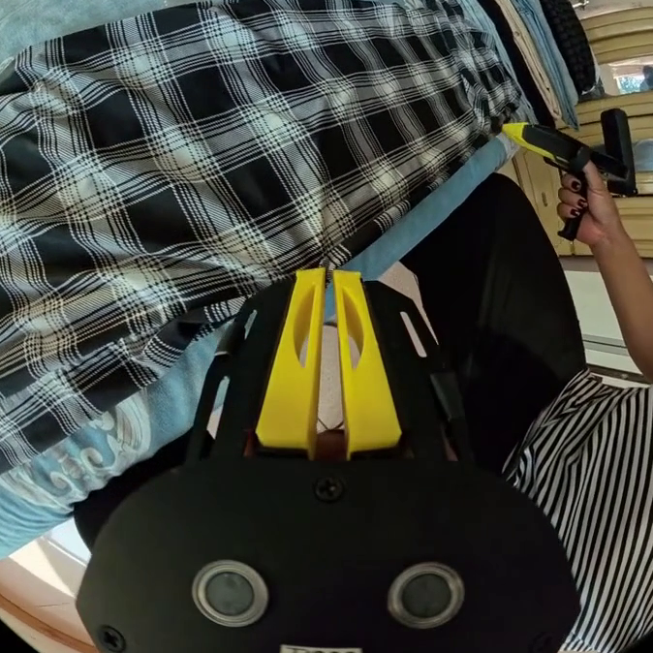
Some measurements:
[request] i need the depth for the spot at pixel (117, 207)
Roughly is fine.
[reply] about 13 centimeters
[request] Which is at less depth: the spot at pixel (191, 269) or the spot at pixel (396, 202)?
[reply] the spot at pixel (191, 269)
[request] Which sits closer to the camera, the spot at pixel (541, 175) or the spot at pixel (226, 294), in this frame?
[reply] the spot at pixel (226, 294)
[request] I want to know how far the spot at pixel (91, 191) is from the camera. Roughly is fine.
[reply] about 11 centimeters
